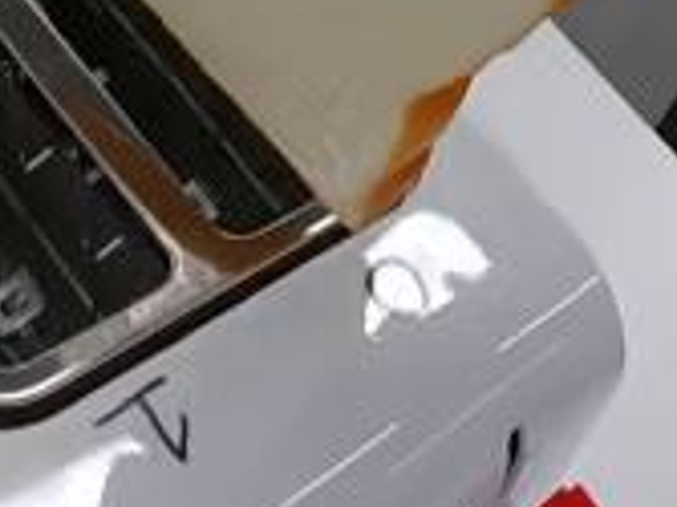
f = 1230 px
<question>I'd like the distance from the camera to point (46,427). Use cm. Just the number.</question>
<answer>21</answer>
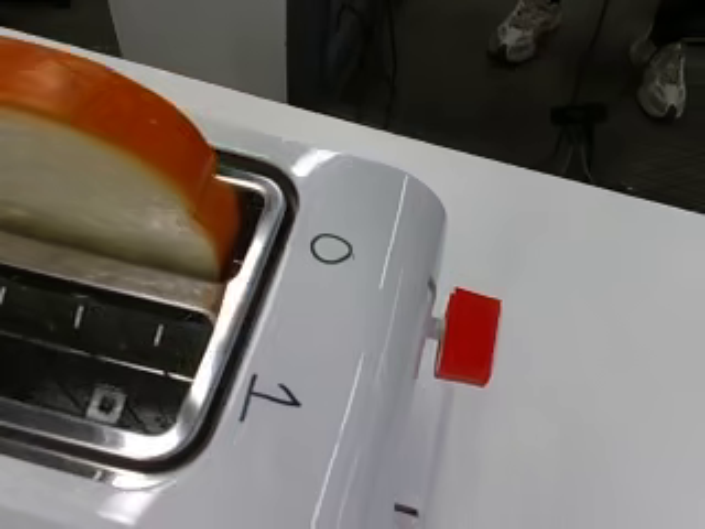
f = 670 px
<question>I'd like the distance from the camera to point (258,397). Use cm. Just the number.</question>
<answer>18</answer>
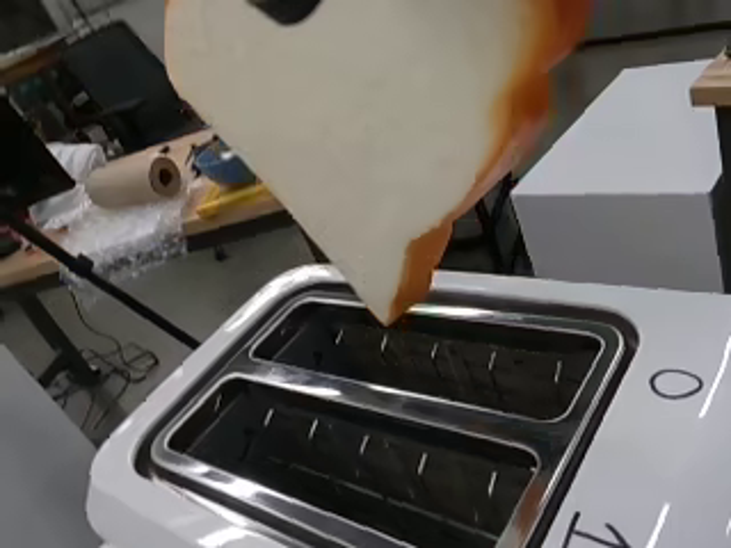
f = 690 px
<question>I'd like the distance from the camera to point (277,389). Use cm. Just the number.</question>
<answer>26</answer>
